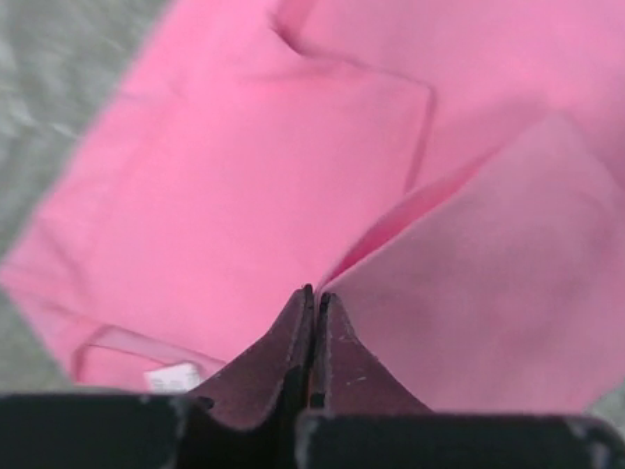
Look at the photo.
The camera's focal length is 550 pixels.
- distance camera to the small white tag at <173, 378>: 33.2 centimetres
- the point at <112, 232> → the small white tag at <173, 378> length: 9.8 centimetres
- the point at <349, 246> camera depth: 29.9 centimetres
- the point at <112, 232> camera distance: 34.7 centimetres
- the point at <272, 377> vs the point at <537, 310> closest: The point at <272, 377>
